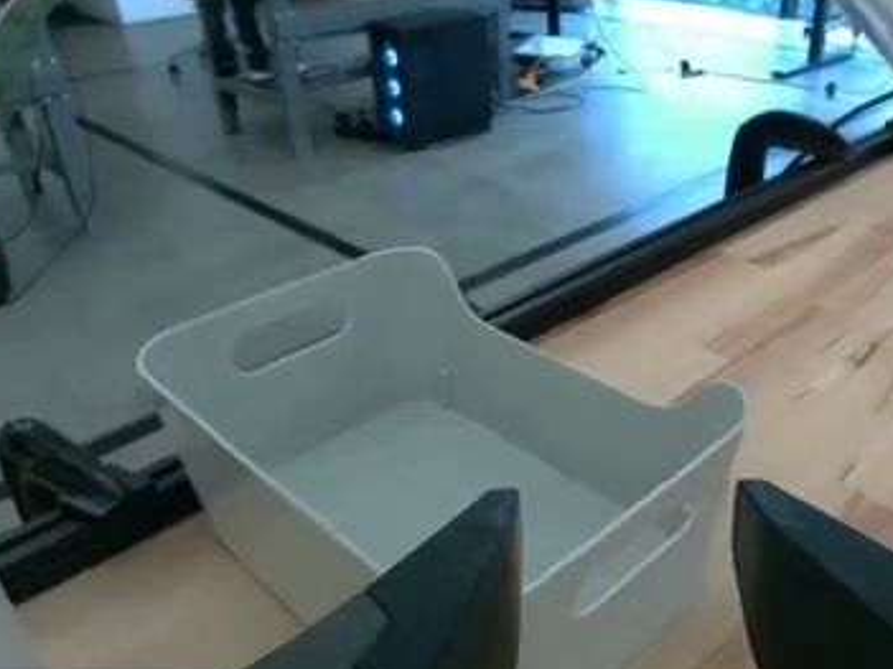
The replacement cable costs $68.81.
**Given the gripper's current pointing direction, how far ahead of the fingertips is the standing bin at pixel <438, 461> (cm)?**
About 23.8 cm.

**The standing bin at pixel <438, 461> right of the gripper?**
No.

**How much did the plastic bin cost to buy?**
I can't tell from the photo.

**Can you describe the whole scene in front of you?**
An empty, pale plastic bin with handle holes sits on a wooden work surface, with my two dark gripper fingers in the foreground. Beyond the dark edge of the surface is a grey floor with cables, metal-legged furniture and a black computer tower with glowing blue-white lights.

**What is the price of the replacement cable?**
The replacement cable costs $68.81.

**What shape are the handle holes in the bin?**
Elongated with rounded ends

